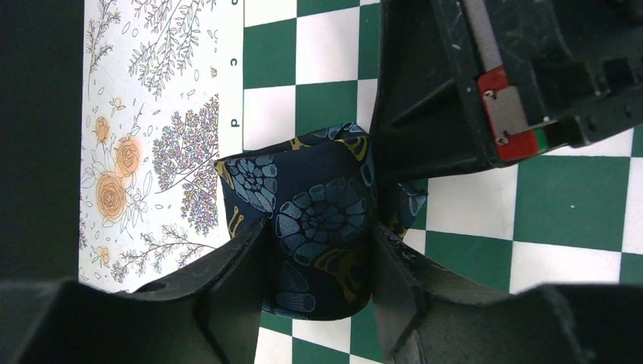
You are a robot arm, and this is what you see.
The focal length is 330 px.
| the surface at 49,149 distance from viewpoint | 0.260 m |
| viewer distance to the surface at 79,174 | 0.283 m |
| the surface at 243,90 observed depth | 0.201 m |
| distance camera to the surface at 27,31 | 0.236 m |
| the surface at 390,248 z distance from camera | 0.106 m |
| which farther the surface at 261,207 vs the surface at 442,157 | the surface at 261,207 |
